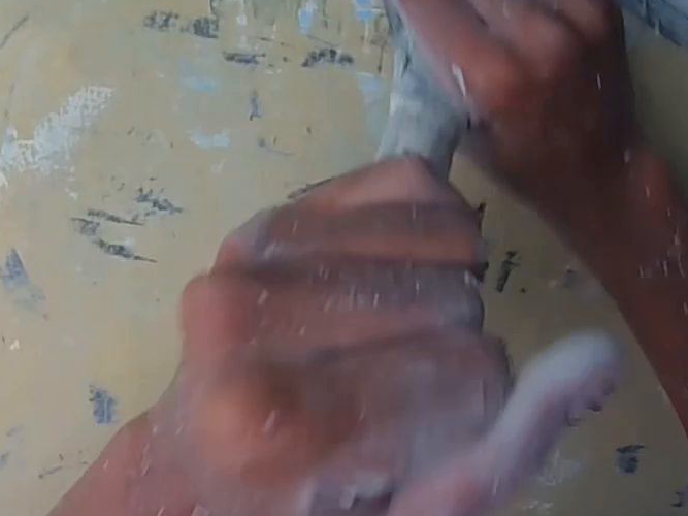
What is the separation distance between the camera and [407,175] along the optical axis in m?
0.155

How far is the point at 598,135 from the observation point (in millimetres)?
218

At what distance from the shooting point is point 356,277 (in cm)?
13.1

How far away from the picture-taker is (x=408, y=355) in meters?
0.122

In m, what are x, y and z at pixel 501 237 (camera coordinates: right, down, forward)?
(0.079, -0.011, 0.309)

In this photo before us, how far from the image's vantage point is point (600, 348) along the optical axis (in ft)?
1.100

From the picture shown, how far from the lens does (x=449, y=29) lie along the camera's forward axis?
197mm

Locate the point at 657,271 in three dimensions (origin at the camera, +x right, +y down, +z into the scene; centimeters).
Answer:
(12.7, 0.2, 22.9)

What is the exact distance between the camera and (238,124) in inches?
10.96

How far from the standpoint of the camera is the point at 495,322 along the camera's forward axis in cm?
32.2

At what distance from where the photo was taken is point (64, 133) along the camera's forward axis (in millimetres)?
265
